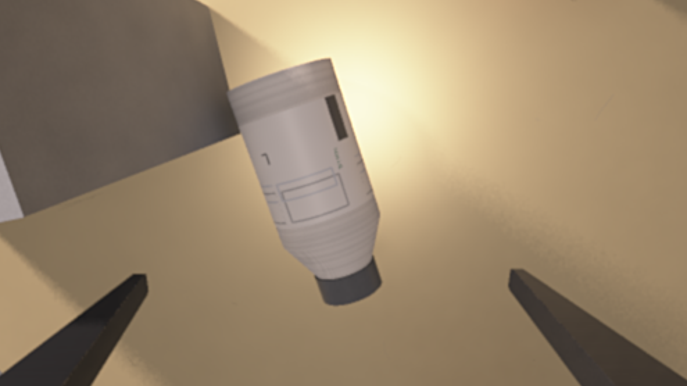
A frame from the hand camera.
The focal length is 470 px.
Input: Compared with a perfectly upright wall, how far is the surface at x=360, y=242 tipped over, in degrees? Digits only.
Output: 45
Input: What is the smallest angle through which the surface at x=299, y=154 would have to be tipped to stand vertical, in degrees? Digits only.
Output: 88
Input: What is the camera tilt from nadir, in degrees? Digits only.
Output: 13
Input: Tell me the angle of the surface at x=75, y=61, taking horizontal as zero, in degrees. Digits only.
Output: 90
